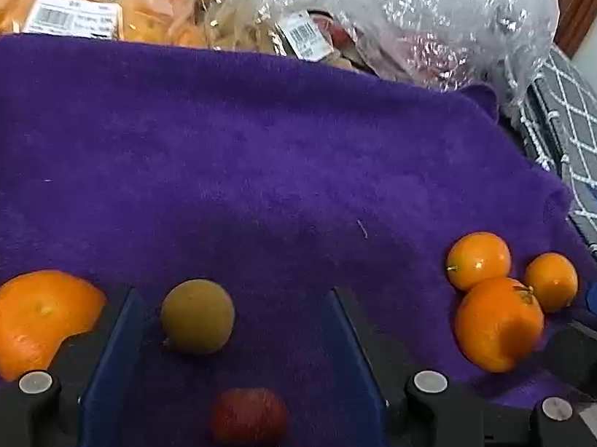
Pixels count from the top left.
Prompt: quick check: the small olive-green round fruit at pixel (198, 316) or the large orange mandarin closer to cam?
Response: The large orange mandarin

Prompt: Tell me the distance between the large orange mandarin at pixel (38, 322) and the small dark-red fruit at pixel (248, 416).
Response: 2.6 in

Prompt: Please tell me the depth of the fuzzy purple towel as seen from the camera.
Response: 8.9 in

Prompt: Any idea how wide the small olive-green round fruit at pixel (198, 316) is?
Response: 1.0 in

